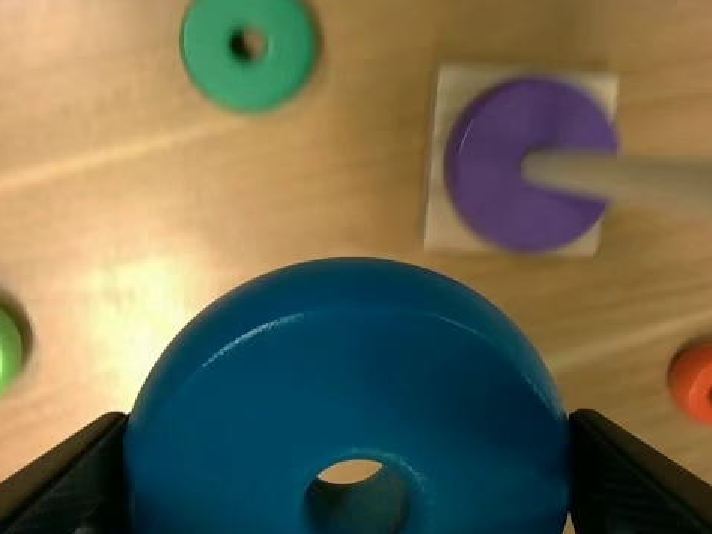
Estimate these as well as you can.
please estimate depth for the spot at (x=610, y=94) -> 26.7 cm
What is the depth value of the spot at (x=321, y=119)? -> 27.4 cm
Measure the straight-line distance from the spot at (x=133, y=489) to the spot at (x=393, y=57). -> 23.5 cm
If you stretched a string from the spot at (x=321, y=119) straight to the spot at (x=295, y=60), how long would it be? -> 3.3 cm
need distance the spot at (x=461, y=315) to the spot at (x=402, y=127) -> 21.2 cm
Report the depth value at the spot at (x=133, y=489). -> 8.0 cm
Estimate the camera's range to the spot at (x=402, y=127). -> 28.0 cm
